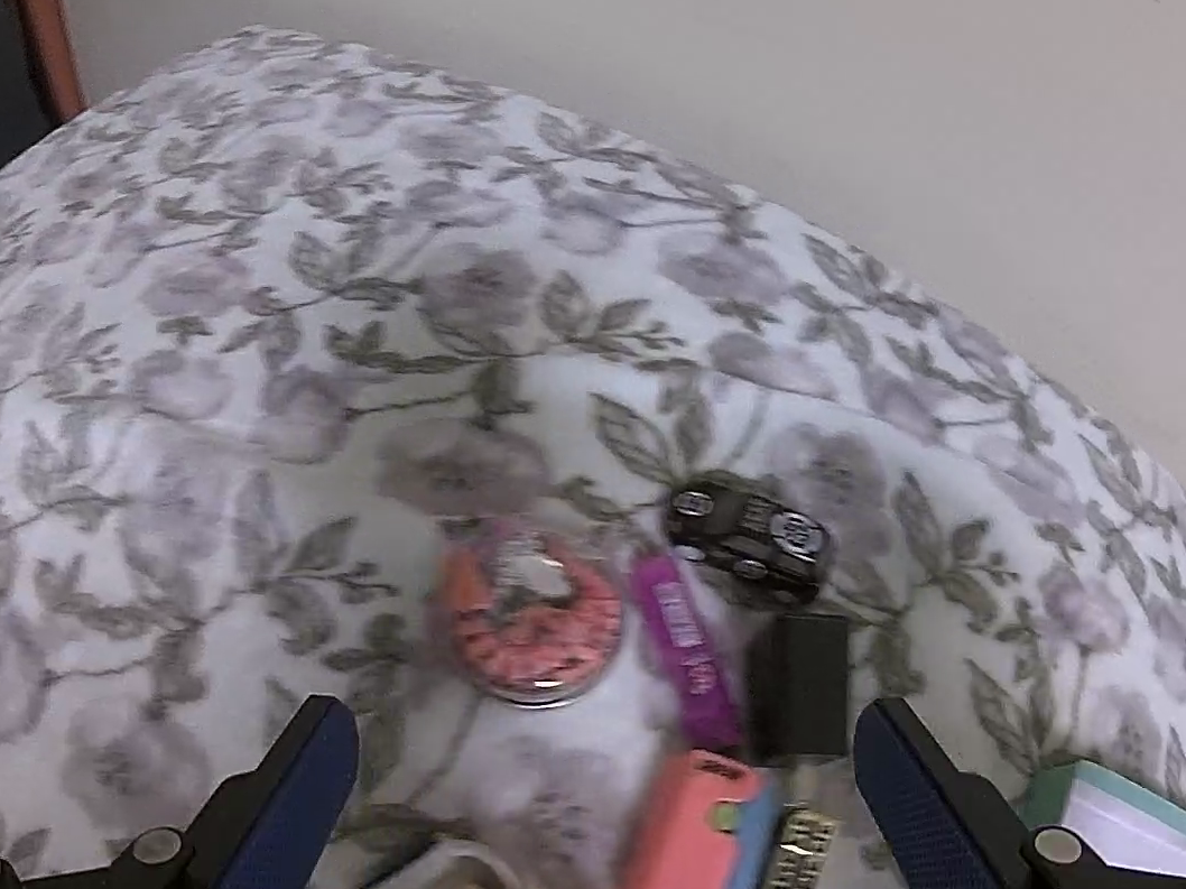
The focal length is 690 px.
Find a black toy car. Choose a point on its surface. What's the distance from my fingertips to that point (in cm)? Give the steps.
Where the fingertips would meet: pixel (599, 697), depth ≈ 13.1 cm
Black toy car: pixel (749, 524), depth ≈ 27.0 cm
Ahead = object depth - fingertip depth = 27.0 - 13.1 = 13.9 cm
Right of the fingertips ≈ 5.9 cm
Down from the fingertips ≈ -3.2 cm
Straight-line distance = √(ahead² + right² + down²) = √(13.9² + 5.9² + (-3.2)²) = 15.4 cm
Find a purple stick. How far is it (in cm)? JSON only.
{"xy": [686, 639], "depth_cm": 25.9}
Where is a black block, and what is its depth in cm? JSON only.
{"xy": [802, 688], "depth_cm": 22.5}
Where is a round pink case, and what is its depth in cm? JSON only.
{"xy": [531, 621], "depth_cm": 24.2}
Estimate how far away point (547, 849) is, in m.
0.226
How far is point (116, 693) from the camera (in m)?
0.226
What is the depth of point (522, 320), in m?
0.341
